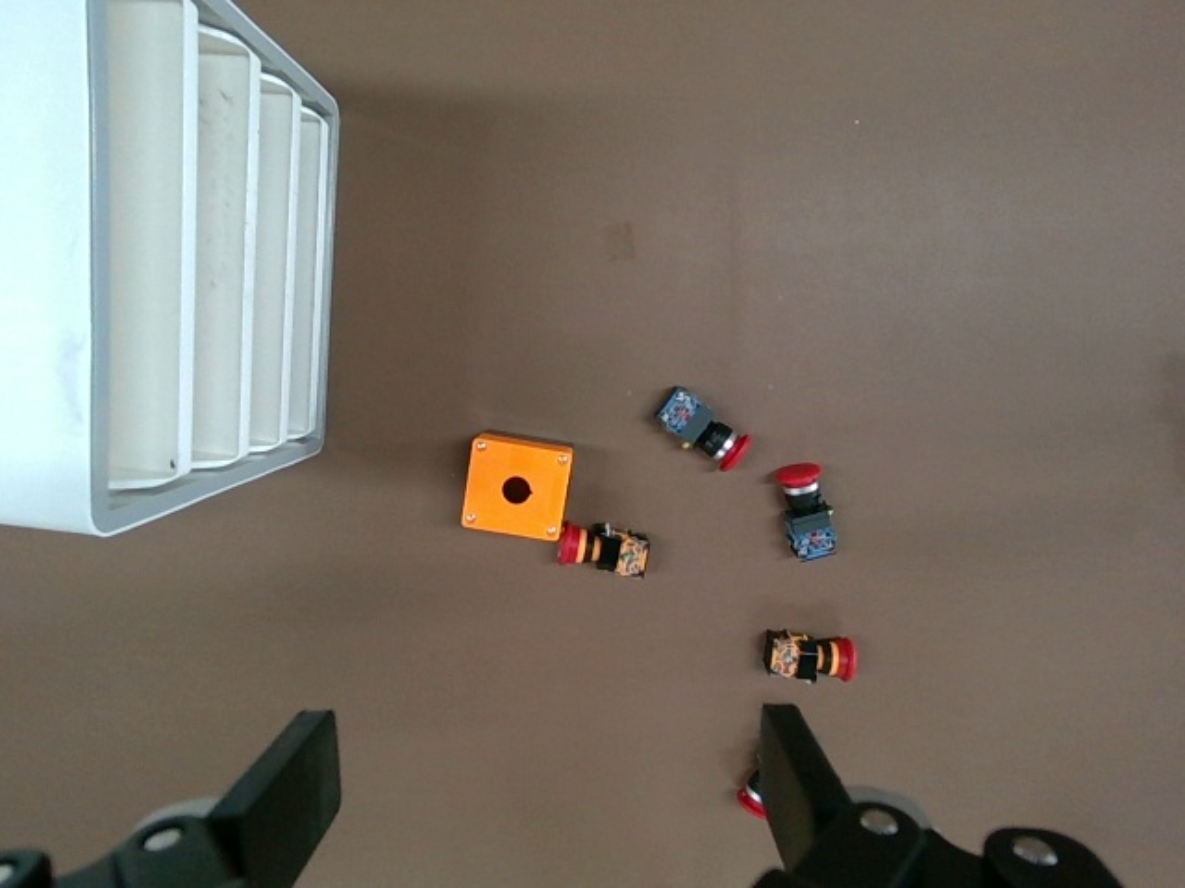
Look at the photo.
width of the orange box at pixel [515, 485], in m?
0.075 m

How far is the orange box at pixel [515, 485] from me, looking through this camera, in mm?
559 mm

